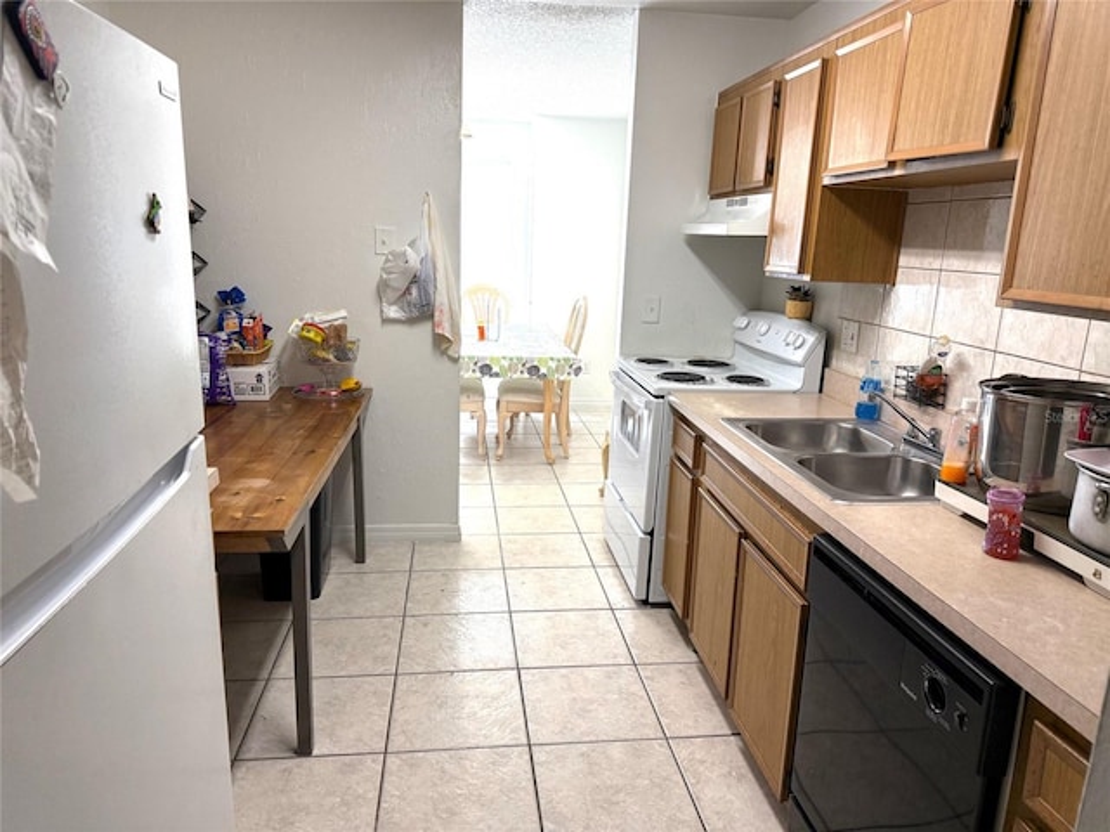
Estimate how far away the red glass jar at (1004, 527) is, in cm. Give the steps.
Edges: (1006, 486), (1001, 560)
Actual size ≈ 12.9 cm
Size in pixels = sqrt((1006 - 1001)^2 + (560 - 486)^2) = 74 px
Focal length ≈ 750 px
Distance = focal length * actual size / size in pixels = 750 * 12.9 / 74 = 130.7 cm
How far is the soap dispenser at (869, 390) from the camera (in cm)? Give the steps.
Edges: (872, 359), (866, 421)
Actual size ≈ 19.6 cm
Size in pixels = sqrt((872 - 866)^2 + (421 - 359)^2) = 62 px
Distance = focal length * actual size / size in pixels = 750 * 19.6 / 62 = 237.1 cm
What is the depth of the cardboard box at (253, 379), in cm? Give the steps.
Edges: (229, 381), (279, 381)
Actual size ≈ 19.6 cm
Size in pixels = 279 - 229 = 50 px
Distance = focal length * actual size / size in pixels = 750 * 19.6 / 50 = 294.0 cm
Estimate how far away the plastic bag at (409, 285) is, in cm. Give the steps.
Edges: (413, 238), (413, 322)
Actual size ≈ 34.7 cm
Size in pixels = 322 - 238 = 84 px
Distance = focal length * actual size / size in pixels = 750 * 34.7 / 84 = 309.8 cm
